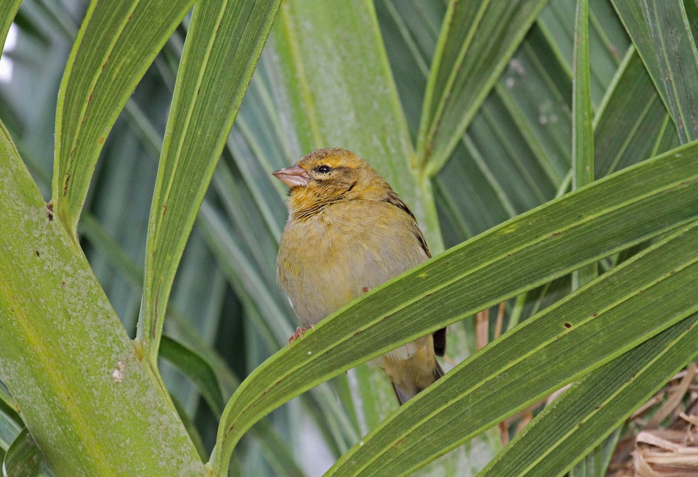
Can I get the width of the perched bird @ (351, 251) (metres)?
0.056 m
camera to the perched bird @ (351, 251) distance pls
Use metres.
0.408 m
